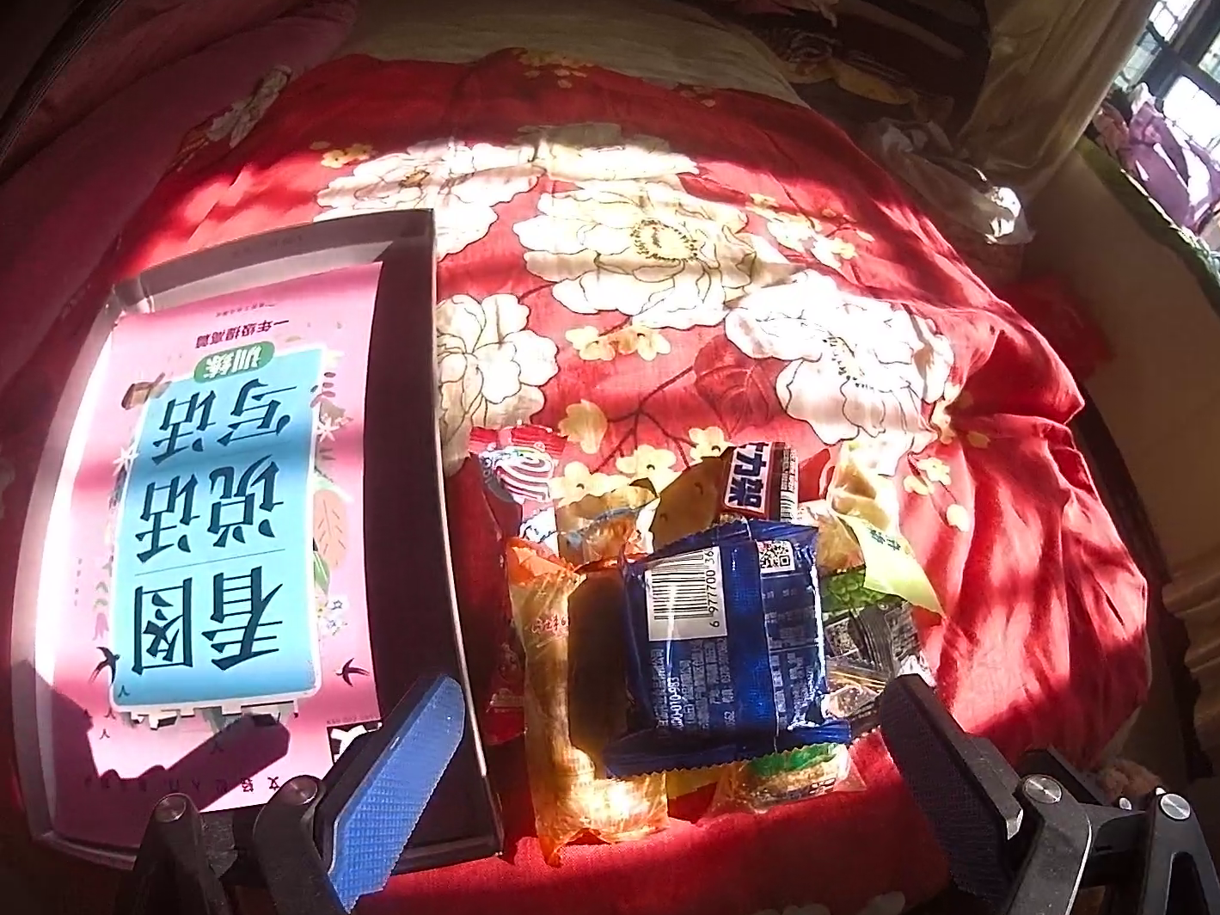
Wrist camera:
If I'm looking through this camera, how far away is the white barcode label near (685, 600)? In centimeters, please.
14 cm
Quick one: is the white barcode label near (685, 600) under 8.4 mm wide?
no
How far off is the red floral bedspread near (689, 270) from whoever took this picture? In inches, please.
11 in
